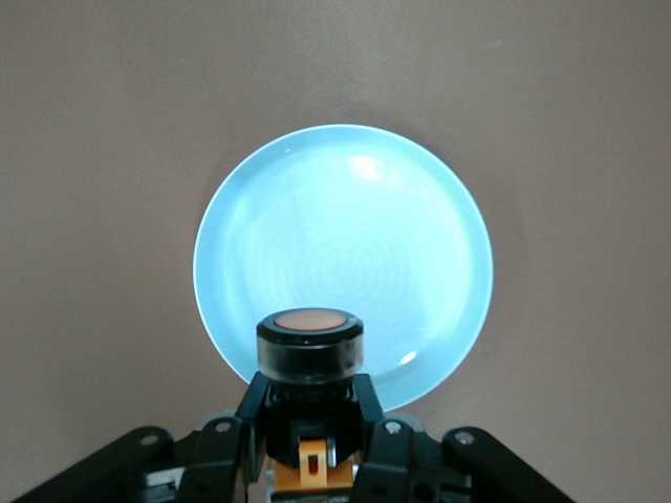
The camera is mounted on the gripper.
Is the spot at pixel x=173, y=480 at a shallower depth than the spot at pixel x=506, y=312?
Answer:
yes
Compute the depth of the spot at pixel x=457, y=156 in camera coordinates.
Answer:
The distance between the lens and the spot at pixel x=457, y=156 is 25.9cm.
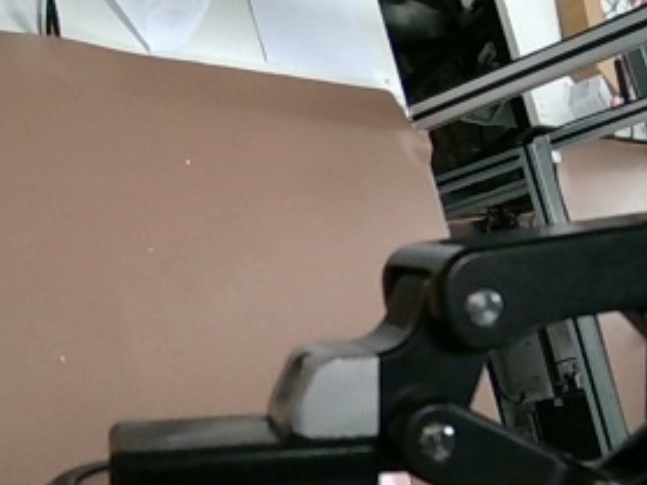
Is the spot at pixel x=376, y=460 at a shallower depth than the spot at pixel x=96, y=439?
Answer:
yes
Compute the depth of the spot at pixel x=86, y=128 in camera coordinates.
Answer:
The distance between the lens and the spot at pixel x=86, y=128 is 81.9cm.
